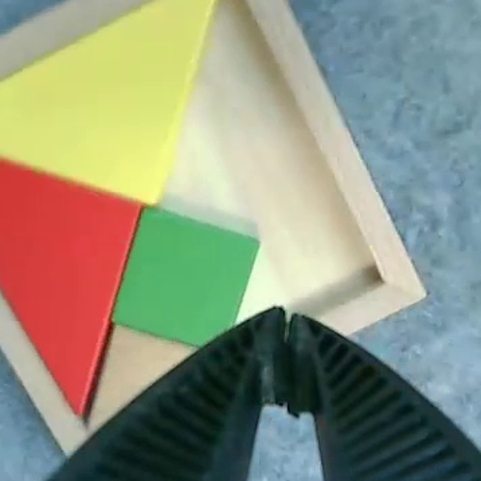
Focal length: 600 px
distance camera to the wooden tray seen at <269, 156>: 18.2 centimetres
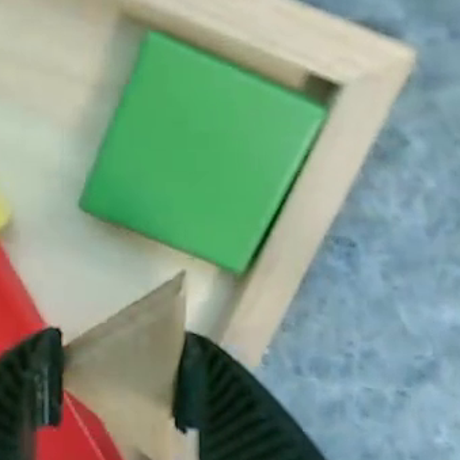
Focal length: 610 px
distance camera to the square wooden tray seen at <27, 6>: 11.3 centimetres
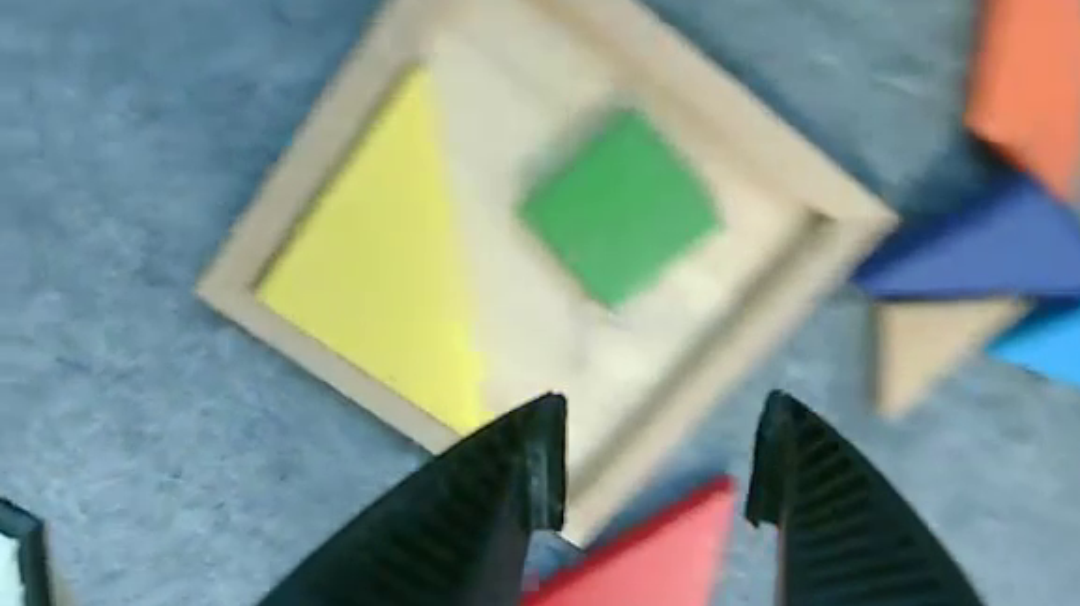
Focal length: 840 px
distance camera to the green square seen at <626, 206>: 19.5 centimetres
